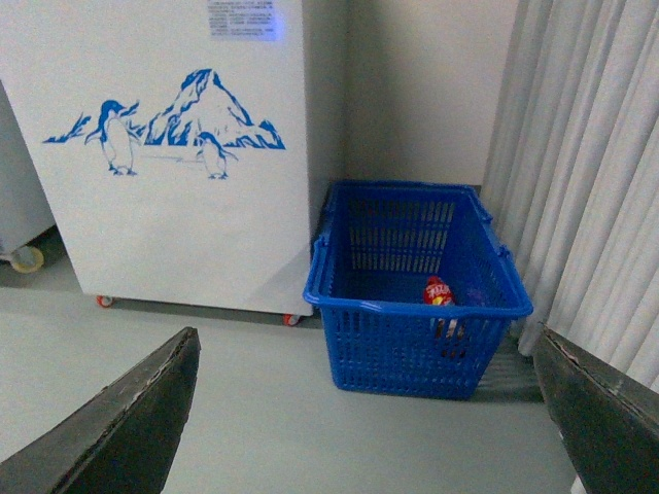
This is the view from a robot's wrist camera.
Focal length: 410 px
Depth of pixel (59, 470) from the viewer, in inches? 2.3 inches.
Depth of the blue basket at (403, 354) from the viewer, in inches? 27.6 inches.
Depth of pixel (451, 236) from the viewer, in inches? 37.8 inches.
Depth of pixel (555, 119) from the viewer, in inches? 27.0 inches.
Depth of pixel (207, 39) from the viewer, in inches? 23.2 inches.
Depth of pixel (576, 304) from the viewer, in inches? 25.2 inches.
